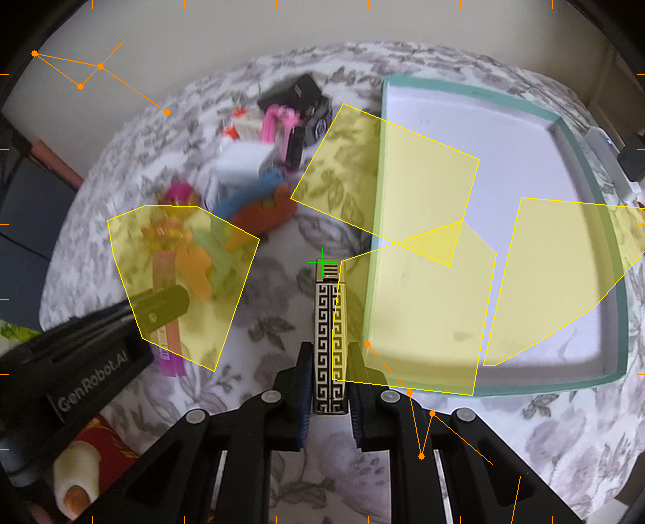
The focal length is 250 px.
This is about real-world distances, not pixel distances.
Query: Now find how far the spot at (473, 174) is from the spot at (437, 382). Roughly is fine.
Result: 170 mm
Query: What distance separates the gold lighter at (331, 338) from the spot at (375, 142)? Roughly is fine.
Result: 189 mm
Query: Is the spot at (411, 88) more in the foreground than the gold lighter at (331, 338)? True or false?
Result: false
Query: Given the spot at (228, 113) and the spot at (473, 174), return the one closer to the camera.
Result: the spot at (473, 174)
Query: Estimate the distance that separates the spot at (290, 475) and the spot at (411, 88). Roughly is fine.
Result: 377 mm
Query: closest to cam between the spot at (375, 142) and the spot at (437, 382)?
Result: the spot at (437, 382)
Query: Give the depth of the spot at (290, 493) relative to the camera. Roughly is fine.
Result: 132 mm
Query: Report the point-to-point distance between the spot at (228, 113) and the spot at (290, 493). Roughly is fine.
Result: 442 mm
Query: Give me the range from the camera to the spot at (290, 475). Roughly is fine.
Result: 138 mm
